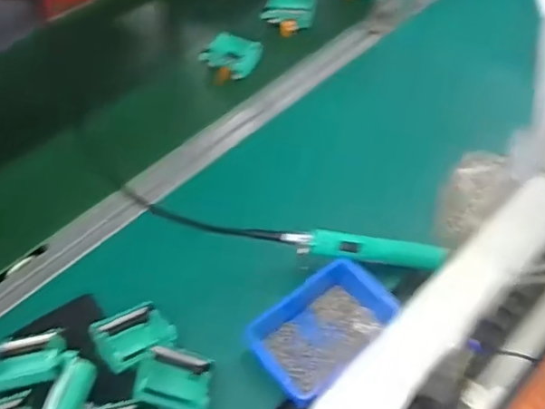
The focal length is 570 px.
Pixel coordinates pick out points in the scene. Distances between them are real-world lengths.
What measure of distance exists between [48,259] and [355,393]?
0.42 m

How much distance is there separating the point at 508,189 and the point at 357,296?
19.6cm

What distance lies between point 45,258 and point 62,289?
1.90 inches

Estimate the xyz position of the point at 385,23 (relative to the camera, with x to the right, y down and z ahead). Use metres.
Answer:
(0.191, -0.310, 0.988)

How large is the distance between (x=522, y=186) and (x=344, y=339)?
0.810ft

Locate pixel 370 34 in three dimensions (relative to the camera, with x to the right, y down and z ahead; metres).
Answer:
(0.167, -0.293, 0.991)

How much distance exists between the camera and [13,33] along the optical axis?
998mm

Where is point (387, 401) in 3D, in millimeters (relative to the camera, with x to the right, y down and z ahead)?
(94, 162, 475)

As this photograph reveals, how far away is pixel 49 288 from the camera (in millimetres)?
684

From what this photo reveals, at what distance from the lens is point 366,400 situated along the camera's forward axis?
0.48m

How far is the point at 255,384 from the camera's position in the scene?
0.60 metres

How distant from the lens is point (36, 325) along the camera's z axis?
63.6 cm

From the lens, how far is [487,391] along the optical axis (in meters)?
0.44

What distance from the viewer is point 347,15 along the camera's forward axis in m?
1.08

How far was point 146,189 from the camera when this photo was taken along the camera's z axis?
0.76 m

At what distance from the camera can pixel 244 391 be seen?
0.59 m
